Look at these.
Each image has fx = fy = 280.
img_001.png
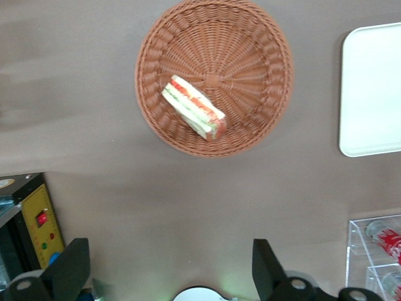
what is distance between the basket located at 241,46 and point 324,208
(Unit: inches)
16.4 inches
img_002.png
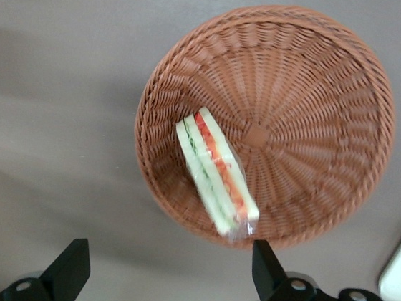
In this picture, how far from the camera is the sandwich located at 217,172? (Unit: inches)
11.8 inches
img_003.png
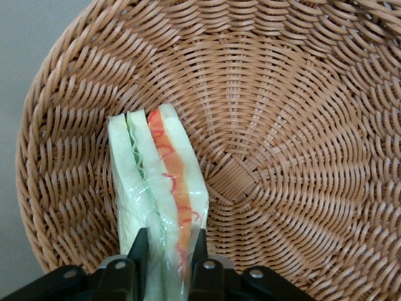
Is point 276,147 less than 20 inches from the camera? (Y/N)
Y
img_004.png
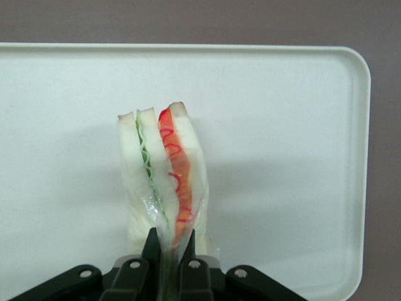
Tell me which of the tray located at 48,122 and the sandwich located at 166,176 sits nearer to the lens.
The sandwich
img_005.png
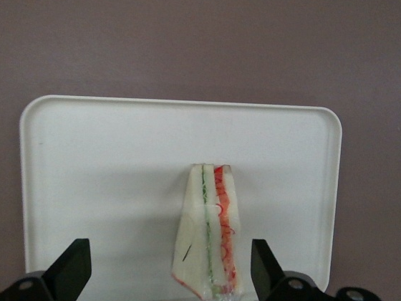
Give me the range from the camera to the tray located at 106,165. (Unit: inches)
12.0 inches
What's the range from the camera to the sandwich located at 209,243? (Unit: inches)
11.1 inches
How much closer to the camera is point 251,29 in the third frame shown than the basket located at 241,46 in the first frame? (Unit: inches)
13.4 inches
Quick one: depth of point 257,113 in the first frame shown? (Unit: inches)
22.5 inches
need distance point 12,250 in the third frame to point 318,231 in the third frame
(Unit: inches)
10.5 inches
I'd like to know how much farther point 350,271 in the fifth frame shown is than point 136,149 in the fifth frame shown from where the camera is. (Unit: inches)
3.0 inches
